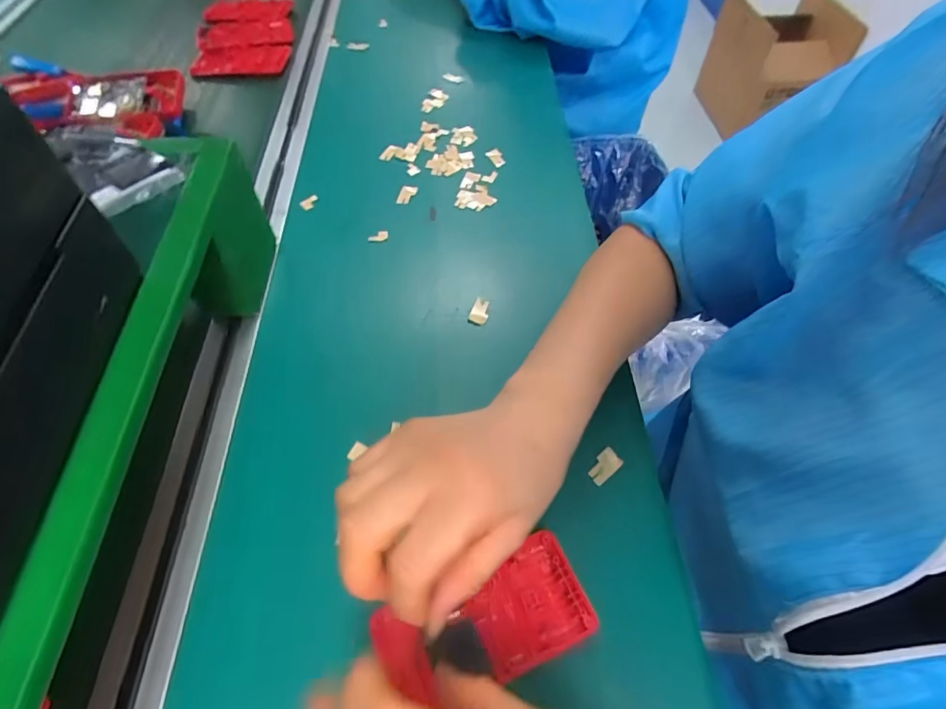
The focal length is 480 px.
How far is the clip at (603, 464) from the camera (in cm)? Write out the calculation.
Opposite edges: (616, 454), (591, 479)
Physical size ≈ 2.6 cm
Size in pixels = √((616 − 591)² + (479 − 454)²) = 35 px
Depth = focal length × physical size ÷ size in pixels = 480 × 2.6 ÷ 35 = 35.7 cm
